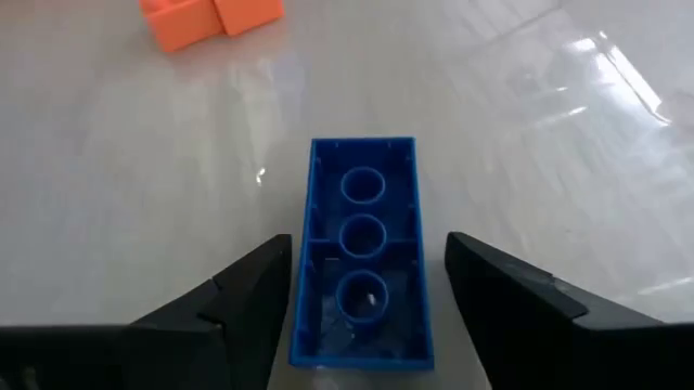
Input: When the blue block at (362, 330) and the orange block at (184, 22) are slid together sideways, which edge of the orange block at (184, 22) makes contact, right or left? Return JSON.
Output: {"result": "right"}
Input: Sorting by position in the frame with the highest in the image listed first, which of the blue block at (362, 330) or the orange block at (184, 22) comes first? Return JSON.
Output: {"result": "the orange block"}
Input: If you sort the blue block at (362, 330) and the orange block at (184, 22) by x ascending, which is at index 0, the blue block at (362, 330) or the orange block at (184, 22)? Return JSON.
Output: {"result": "the orange block"}
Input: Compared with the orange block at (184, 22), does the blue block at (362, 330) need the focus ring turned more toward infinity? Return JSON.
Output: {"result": "no"}
